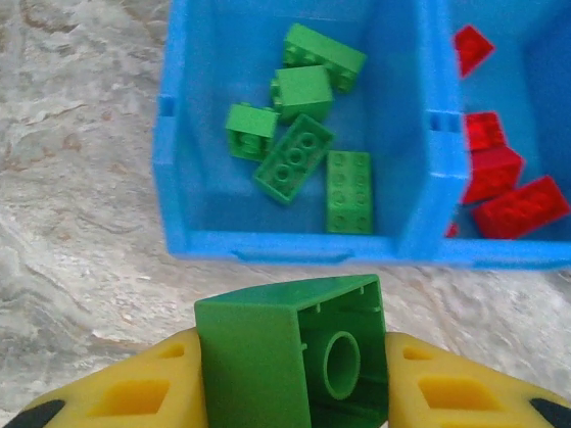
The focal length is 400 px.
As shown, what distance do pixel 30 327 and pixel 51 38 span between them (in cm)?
23.5

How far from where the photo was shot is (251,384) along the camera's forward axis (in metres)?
0.08

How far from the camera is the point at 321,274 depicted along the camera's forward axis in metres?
0.30

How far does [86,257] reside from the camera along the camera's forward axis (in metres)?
0.29

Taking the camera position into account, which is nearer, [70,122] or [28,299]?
[28,299]

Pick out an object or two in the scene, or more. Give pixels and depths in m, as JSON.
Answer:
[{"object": "blue bin tray", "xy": [283, 244], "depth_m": 0.247}, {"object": "green brick", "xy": [288, 367], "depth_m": 0.074}]

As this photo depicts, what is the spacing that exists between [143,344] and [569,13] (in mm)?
412

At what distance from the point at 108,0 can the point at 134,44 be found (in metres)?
0.05

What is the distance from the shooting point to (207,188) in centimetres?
30.7

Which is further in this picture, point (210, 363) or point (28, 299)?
point (28, 299)

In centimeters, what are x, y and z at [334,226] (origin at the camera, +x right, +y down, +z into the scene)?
(3.5, 0.9, 28.7)

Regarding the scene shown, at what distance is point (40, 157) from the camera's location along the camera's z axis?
12.07 inches

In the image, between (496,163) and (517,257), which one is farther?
(496,163)

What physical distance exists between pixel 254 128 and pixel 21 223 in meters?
0.19

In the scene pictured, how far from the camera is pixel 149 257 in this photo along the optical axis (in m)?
0.29

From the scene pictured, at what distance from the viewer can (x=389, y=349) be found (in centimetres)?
8.2

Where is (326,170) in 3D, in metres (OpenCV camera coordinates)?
(0.031, -0.033, 0.302)

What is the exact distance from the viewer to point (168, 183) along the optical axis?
205 mm
